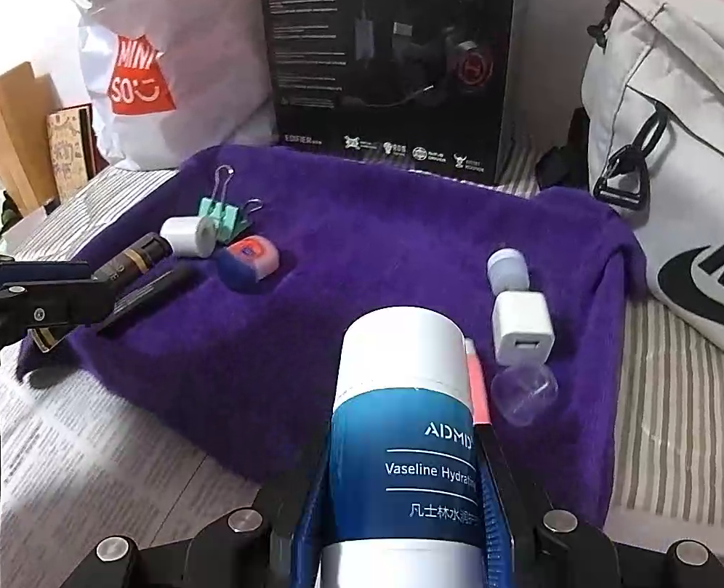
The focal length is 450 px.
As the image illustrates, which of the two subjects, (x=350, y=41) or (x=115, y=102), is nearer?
(x=350, y=41)

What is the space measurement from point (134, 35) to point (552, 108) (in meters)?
0.372

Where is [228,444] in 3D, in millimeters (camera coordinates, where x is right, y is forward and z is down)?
(-65, 199, 70)

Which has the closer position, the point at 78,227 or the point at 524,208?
the point at 524,208

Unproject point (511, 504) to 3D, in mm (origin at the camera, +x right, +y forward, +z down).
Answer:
(28, 76, 41)

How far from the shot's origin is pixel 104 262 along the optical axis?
28.3 cm

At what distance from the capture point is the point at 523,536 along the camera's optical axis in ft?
0.223

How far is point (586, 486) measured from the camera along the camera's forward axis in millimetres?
138

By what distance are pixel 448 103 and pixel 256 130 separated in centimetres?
19.4

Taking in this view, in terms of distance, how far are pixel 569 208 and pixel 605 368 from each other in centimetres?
12.2

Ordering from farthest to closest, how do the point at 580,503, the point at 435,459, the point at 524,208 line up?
the point at 524,208, the point at 580,503, the point at 435,459

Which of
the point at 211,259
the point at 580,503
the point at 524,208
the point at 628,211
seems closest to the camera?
the point at 580,503

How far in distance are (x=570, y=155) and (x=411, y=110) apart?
0.140 m

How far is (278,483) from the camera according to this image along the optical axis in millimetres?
88

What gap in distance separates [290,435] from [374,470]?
0.123m

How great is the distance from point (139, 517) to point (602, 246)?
0.286m

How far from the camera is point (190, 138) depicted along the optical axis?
0.385 m

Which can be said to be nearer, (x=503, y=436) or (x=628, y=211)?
(x=503, y=436)

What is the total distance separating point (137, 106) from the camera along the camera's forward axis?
0.347 meters

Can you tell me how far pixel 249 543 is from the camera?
69mm

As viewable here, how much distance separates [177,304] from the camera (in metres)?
0.272

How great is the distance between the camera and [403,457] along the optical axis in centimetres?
8.7

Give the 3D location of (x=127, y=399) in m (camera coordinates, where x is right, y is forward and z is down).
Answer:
(-0.133, 0.222, 0.057)
